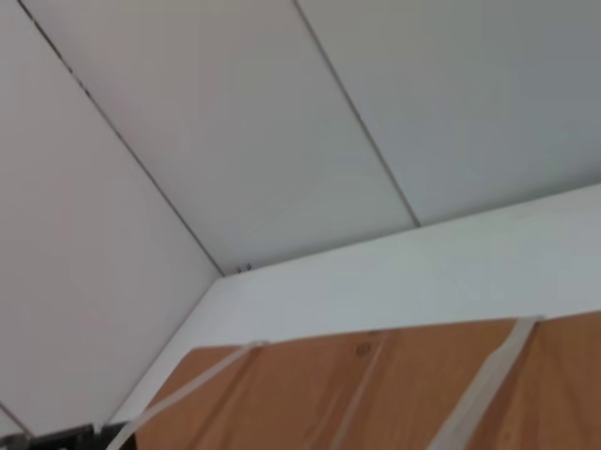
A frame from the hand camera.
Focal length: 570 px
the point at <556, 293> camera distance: 0.504 m.
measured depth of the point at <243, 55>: 0.710 m.
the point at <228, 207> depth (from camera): 0.918 m.
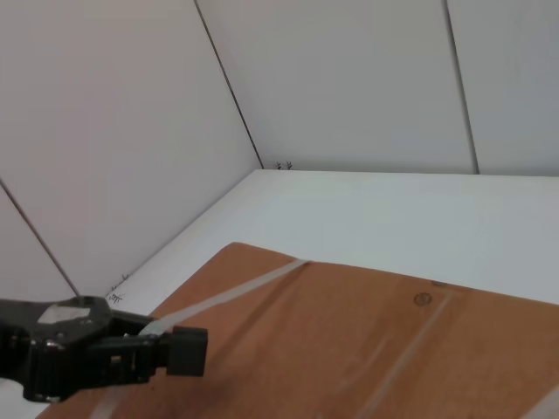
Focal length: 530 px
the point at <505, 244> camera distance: 0.538 m.
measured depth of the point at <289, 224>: 0.759 m.
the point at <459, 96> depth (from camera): 0.634 m.
